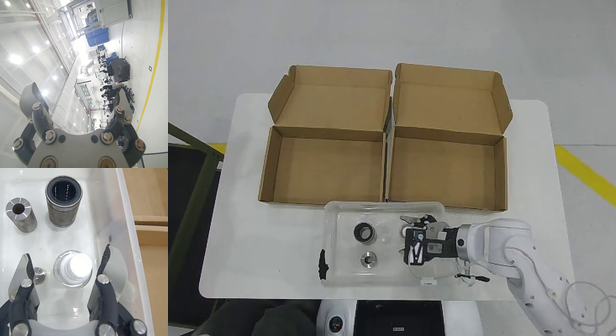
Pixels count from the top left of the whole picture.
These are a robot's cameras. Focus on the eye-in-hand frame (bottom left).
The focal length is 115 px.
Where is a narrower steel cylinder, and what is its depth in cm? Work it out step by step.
Location: (21, 215)
Edge pixels: (10, 200), (34, 228)
Apparent size = √((34 − 10)² + (228 − 200)²) = 37 px
Physical size ≈ 5.8 cm
Depth = focal length × physical size / apparent size = 115 × 5.8 / 37 = 18.0 cm
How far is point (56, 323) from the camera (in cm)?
19.3
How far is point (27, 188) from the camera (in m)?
0.232
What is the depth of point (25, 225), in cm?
18.7
